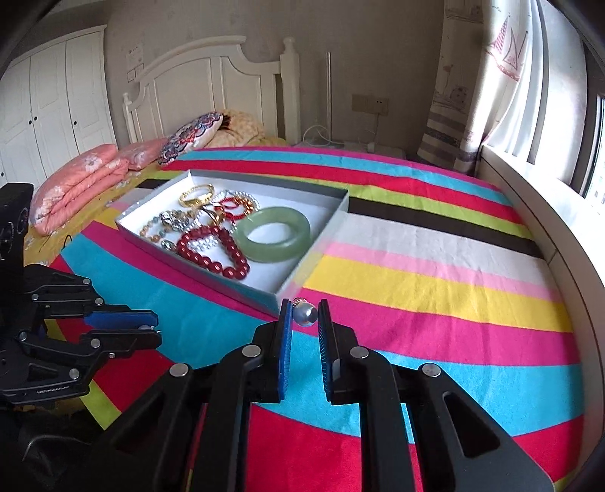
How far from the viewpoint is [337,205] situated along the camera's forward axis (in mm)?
278

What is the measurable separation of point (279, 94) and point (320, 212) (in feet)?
3.301

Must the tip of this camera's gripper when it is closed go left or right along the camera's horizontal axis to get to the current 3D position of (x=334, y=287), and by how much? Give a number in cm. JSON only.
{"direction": "right", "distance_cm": 2.5}

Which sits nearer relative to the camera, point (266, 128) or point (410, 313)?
point (410, 313)

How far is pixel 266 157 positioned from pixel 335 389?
478mm

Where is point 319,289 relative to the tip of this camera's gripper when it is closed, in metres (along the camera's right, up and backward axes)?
(0.011, 0.003, -0.068)

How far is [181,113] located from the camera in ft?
3.804

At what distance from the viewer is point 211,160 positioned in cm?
48.5

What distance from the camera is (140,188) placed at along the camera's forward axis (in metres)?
0.411

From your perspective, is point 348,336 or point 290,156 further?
point 290,156

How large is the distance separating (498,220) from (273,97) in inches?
43.53

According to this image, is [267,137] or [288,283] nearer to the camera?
[288,283]

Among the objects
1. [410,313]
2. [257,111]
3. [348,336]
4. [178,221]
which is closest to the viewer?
[348,336]

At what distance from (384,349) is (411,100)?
107.7cm

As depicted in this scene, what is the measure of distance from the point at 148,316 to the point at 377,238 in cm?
22.9

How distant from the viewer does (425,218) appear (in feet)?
0.903

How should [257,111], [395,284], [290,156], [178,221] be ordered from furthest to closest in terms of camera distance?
[257,111] → [290,156] → [178,221] → [395,284]

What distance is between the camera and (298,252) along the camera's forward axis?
221 millimetres

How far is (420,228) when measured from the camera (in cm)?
25.8

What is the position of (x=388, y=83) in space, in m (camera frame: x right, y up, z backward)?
(0.374, 0.744, -0.794)

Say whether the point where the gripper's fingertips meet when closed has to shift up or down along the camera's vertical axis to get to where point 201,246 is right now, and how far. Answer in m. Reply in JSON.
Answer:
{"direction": "up", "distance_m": 0.040}

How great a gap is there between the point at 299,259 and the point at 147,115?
6.049 ft

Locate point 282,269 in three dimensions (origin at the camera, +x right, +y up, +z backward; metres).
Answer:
(-0.020, -0.017, -0.212)

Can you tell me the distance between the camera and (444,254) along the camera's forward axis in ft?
0.732

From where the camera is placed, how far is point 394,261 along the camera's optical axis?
219mm

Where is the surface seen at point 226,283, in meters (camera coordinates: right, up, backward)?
(-0.060, -0.026, -0.172)

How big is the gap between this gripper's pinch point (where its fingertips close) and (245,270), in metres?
0.087
